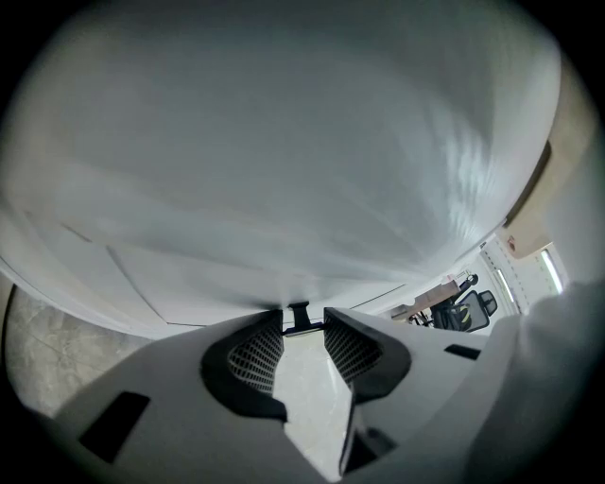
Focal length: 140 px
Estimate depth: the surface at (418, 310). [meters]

1.14 meters.

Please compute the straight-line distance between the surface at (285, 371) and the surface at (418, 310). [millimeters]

1404 millimeters.

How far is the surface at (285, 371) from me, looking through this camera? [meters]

0.49 meters.

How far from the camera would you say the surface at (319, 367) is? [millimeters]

571 millimeters.

